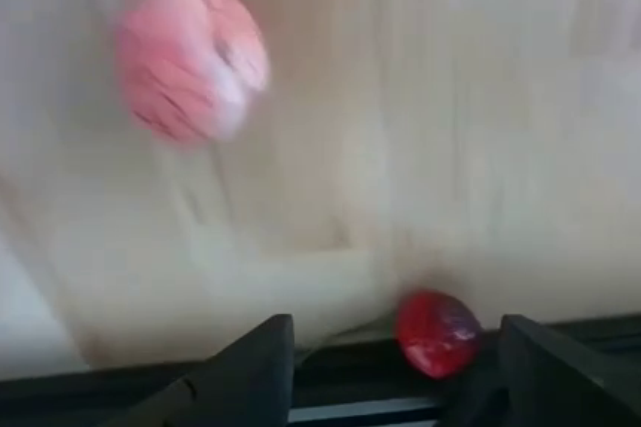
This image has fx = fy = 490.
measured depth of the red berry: 13 centimeters
